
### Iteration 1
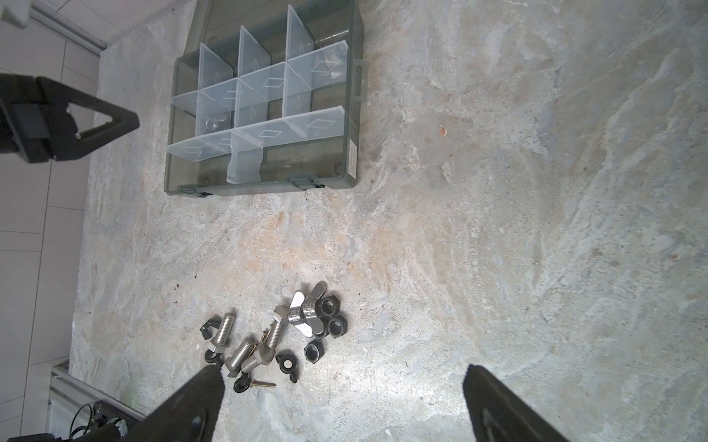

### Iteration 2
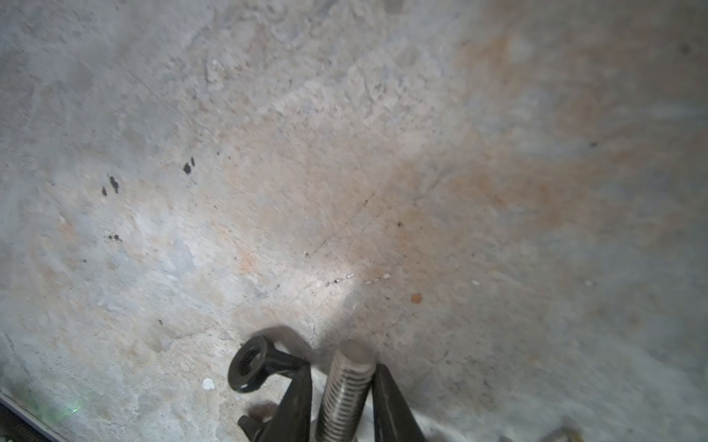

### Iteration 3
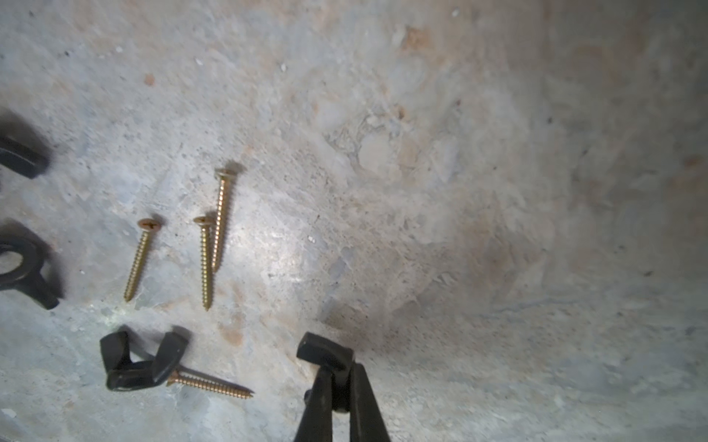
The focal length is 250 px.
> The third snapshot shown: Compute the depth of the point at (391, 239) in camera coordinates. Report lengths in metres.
Depth: 0.092 metres.
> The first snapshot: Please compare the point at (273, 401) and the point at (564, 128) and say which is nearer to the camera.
The point at (564, 128) is closer to the camera.
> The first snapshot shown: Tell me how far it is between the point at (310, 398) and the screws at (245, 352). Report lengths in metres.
It's about 0.105 metres.
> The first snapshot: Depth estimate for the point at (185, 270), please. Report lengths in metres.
Looks like 0.418 metres.
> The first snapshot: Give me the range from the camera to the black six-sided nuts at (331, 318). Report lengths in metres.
0.293 metres, roughly.
